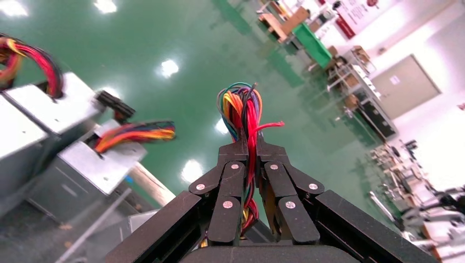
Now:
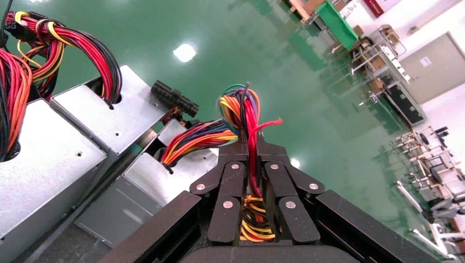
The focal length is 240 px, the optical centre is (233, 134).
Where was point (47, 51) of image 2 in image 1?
[7, 60]
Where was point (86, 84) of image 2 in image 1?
[35, 84]
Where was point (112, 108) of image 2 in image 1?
[55, 102]
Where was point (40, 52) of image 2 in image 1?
[3, 61]
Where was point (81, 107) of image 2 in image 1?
[29, 100]
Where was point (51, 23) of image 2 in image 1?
[10, 40]
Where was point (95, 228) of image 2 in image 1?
[43, 202]
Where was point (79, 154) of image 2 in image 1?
[24, 132]
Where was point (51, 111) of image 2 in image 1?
[4, 100]
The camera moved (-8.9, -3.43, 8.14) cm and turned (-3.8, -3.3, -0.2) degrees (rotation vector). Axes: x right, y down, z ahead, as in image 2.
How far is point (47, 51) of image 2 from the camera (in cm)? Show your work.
In image 1: (7, 60)
Lens distortion: small
Corrected for the turn = (7, 60) rotated by (3.8, 3.3, 0.2) degrees = (27, 46)
Shift in x = 27 − 47 = -20 px
Pixels from centre = 27 − 233 = -206 px
Depth = (focal length × move right − pixels from centre × move ahead) ÷ shift = (240 × (-8.9) − (-206) × 8.14) ÷ (-20) = (-2136 − (-1676.84)) ÷ (-20) = -459.16 ÷ (-20) = 23.0 cm
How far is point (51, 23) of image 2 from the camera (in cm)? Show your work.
In image 1: (10, 40)
Lens distortion: small
Corrected for the turn = (10, 40) rotated by (3.8, 3.3, 0.2) degrees = (29, 26)
Shift in x = 29 − 51 = -22 px
Pixels from centre = 29 − 233 = -204 px
Depth = (focal length × move right − pixels from centre × move ahead) ÷ shift = (240 × (-8.9) − (-204) × 8.14) ÷ (-22) = (-2136 − (-1660.56)) ÷ (-22) = -475.44 ÷ (-22) = 21.6 cm
